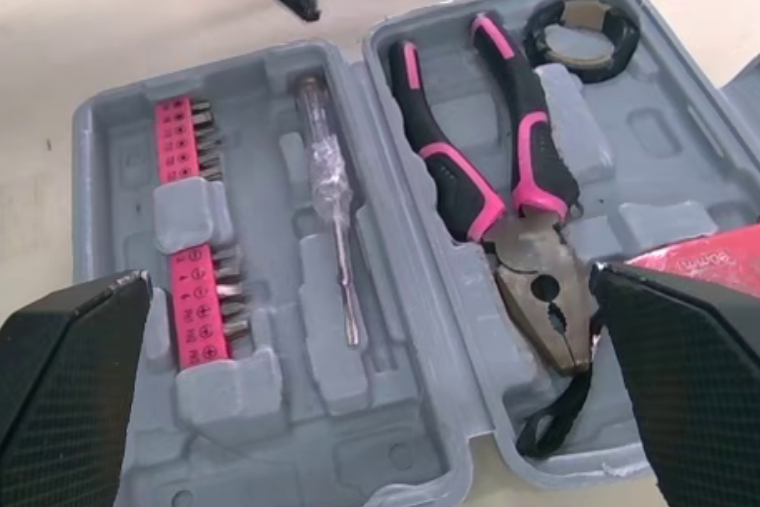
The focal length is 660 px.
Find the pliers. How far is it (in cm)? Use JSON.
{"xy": [541, 275], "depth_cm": 22.1}
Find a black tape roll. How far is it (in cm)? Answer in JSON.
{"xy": [581, 14], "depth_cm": 28.3}
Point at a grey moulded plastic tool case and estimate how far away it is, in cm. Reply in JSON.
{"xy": [303, 444], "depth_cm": 20.8}
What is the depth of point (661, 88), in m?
0.262
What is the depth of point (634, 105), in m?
0.260
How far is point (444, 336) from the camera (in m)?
0.211
